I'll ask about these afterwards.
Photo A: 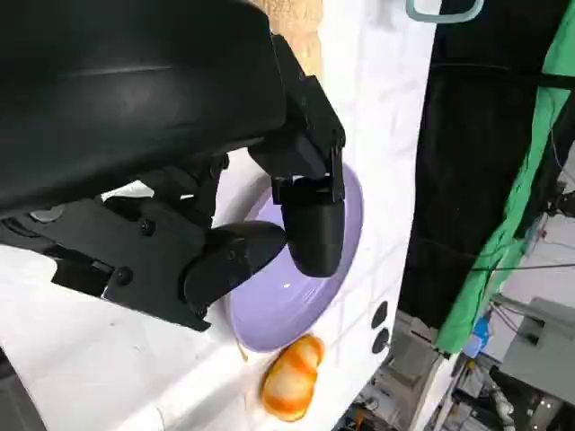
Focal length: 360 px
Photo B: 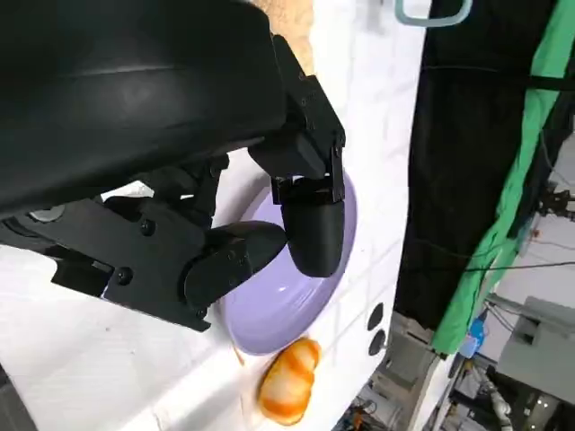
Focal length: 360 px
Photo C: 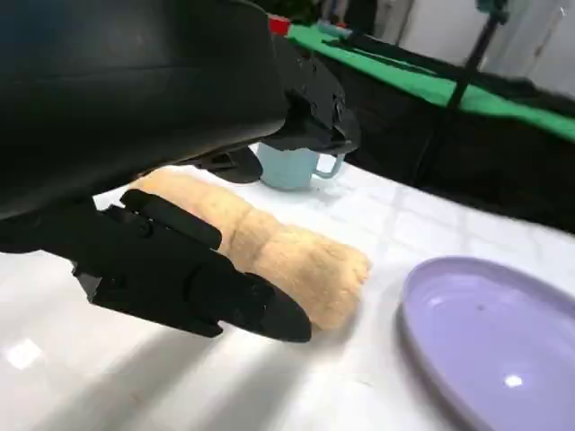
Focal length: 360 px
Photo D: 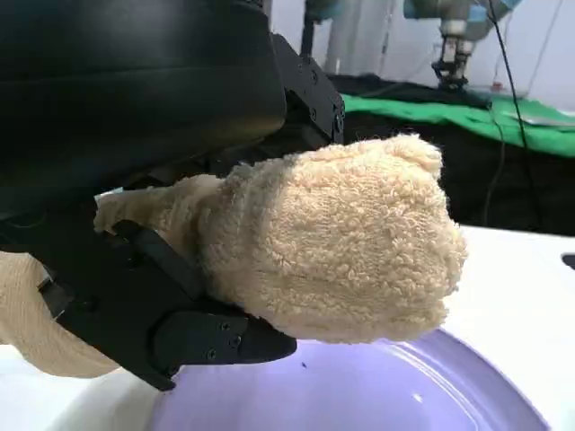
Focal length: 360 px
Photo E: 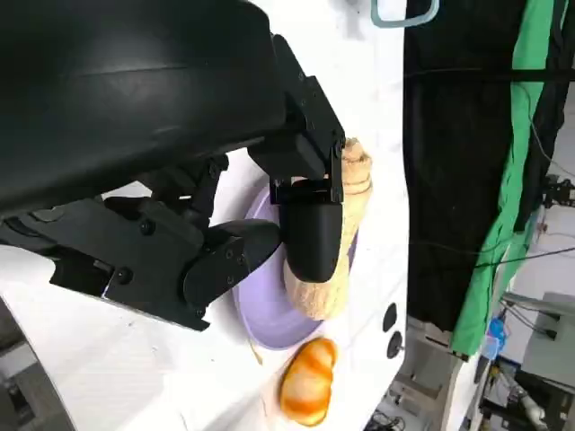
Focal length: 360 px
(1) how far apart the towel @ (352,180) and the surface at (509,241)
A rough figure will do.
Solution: About 36 in.
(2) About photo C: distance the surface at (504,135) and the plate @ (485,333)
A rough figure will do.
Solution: Roughly 25 in.
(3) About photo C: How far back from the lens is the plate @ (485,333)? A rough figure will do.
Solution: The camera is 11 in from the plate @ (485,333).
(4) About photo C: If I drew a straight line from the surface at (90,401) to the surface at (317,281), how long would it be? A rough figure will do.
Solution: I get 6 in.
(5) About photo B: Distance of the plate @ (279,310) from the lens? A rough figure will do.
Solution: 15 in.
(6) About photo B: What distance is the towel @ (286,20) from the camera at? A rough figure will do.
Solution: Roughly 8 in.
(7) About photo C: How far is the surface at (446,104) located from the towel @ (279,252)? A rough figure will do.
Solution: Straight line: 28 in.
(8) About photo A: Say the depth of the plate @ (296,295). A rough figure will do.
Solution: I'd estimate 16 in.
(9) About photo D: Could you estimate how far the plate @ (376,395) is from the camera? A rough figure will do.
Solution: Its depth is about 8 in.
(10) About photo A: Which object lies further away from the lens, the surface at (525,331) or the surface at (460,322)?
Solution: Farther: the surface at (525,331)
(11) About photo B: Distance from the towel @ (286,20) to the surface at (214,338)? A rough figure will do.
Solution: Around 10 in.
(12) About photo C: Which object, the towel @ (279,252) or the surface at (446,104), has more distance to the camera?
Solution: the surface at (446,104)
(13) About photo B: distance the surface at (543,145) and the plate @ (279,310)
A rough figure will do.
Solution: Looks like 35 in.
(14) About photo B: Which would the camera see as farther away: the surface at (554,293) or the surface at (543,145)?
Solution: Probably the surface at (554,293).
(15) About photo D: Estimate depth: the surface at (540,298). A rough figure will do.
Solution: I'd say 13 in.
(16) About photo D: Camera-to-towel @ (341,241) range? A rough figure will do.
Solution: Approximately 3 in.
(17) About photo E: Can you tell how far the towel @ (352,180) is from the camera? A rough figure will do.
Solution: That's 11 in.
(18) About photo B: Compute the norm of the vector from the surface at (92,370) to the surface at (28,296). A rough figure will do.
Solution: About 3 in.
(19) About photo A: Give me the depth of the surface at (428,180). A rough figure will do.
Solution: Maybe 35 in.
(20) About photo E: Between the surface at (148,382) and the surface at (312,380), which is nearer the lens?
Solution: The surface at (148,382) is closer to the camera.
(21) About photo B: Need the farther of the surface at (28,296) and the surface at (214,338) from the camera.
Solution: Looks like the surface at (214,338).
